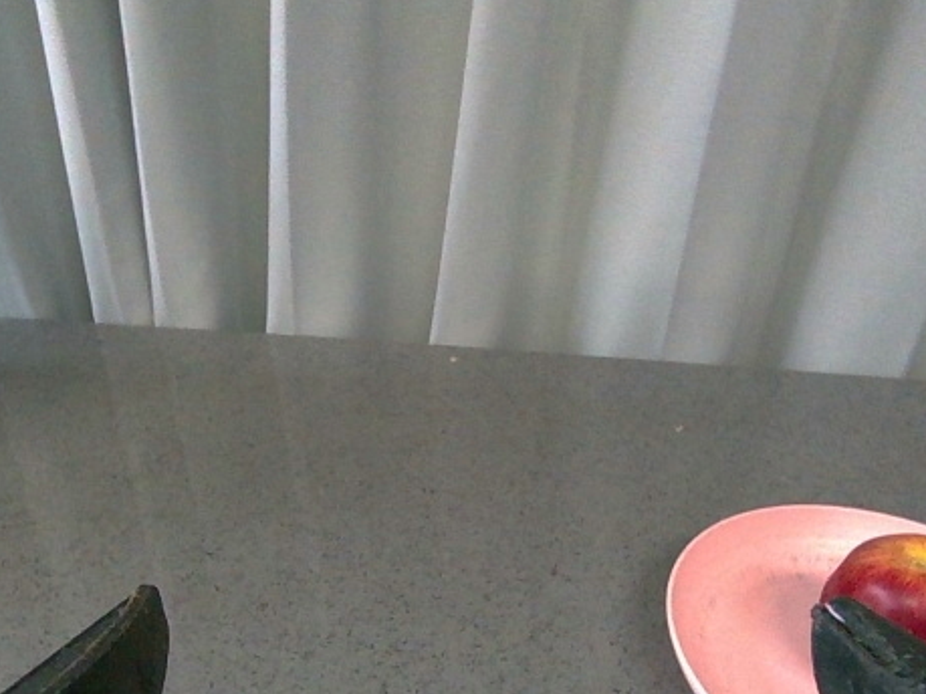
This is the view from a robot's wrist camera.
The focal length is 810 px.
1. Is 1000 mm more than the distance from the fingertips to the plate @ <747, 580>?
Yes.
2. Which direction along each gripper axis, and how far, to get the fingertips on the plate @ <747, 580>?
Right: 189 mm / down: 228 mm / forward: 289 mm.
